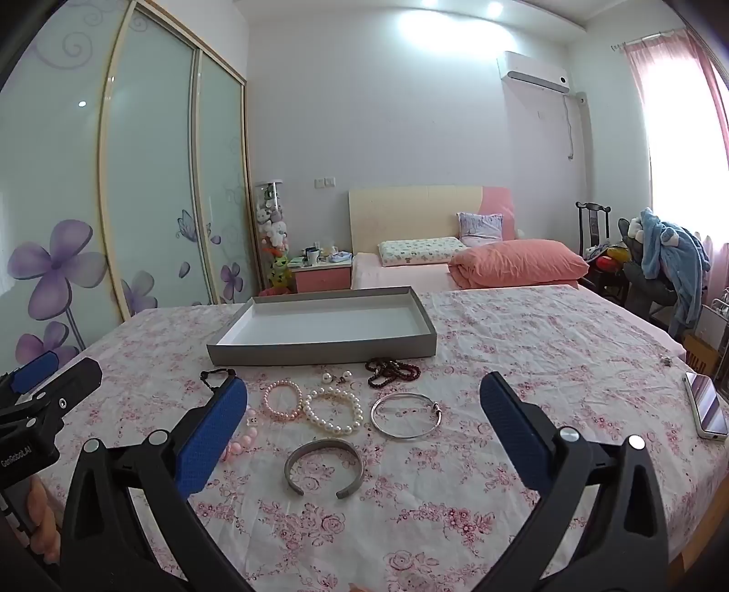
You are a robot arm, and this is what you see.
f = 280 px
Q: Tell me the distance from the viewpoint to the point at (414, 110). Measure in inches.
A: about 80.9 inches
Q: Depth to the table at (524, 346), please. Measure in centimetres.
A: about 35.5 centimetres
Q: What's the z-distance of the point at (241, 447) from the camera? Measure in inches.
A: about 8.9 inches
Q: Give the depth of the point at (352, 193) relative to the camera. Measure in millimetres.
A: about 2246 millimetres
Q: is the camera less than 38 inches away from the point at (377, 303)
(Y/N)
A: Y
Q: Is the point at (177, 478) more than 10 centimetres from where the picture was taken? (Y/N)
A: N
